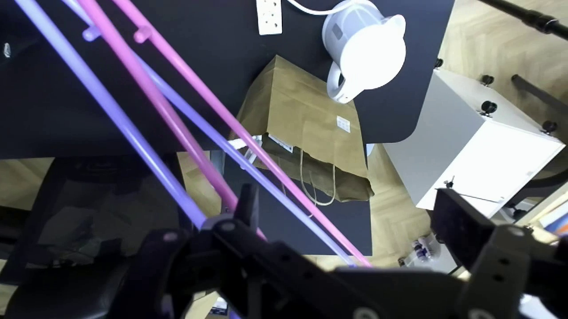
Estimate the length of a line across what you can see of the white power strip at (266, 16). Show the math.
Physical size ≈ 5.0 cm
Edges: (258, 17), (281, 16)
Size in the image = √((281 − 258)² + (17 − 16)²) = 23 px
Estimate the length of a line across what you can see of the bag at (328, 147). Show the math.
Physical size ≈ 35.9 cm
Edges: (258, 75), (373, 193)
Size in the image = √((373 − 258)² + (193 − 75)²) = 165 px
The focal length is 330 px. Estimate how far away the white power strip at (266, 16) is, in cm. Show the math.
Distance = focal length × physical size / size in the image = 330 × 5.0 / 23 = 71.7 cm
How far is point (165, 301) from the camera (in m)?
0.082
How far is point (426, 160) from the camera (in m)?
1.436
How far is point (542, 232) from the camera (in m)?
1.376
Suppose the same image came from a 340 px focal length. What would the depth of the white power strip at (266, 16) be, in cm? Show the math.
Distance = focal length × physical size / size in the image = 340 × 5.0 / 23 = 73.9 cm
